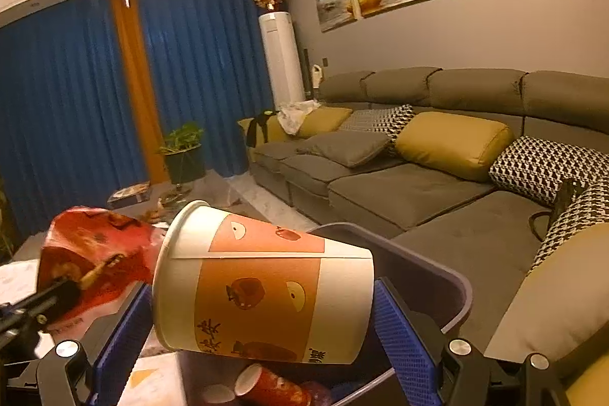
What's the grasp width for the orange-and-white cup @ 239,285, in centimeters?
5.4 centimeters
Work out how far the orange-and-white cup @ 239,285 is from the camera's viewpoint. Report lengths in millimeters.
109 millimeters
